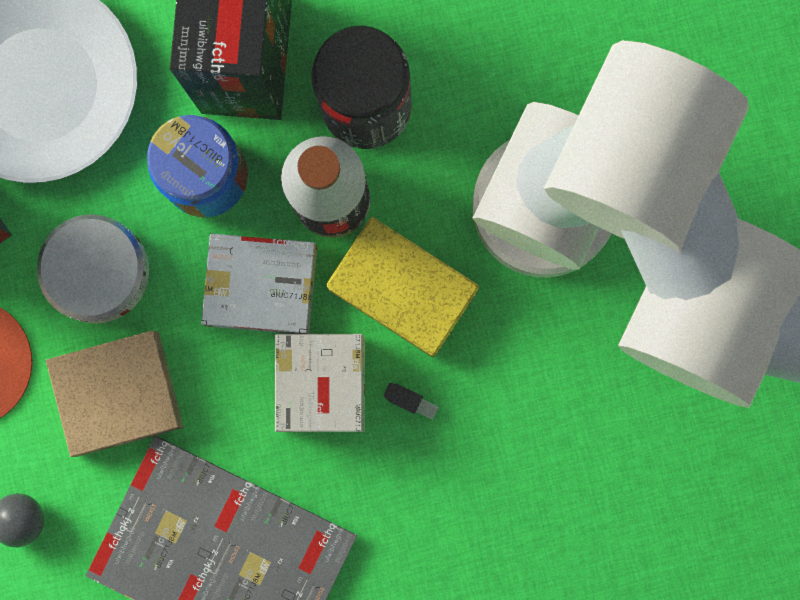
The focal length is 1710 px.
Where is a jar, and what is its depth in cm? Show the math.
Location: (197, 166)
Edges: (166, 197), (229, 134)
Size in pixels = sqrt((229 - 166)^2 + (197 - 134)^2) = 89 px
Real size: about 6.7 cm
Depth = focal length * real size / size in pixels = 1710 * 6.7 / 89 = 128.7 cm
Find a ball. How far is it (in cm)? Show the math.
Location: (20, 520)
Edges: (22, 493), (22, 546)
Size in pixels = 546 - 493 = 53 px
Real size: about 4.1 cm
Depth = focal length * real size / size in pixels = 1710 * 4.1 / 53 = 132.3 cm
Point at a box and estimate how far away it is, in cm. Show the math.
Location: (114, 393)
Edges: (58, 409), (170, 378)
Size in pixels = sqrt((170 - 58)^2 + (409 - 378)^2) = 116 px
Real size: about 9.1 cm
Depth = focal length * real size / size in pixels = 1710 * 9.1 / 116 = 134.1 cm
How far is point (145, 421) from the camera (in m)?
1.35
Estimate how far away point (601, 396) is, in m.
1.37
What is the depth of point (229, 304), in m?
1.36
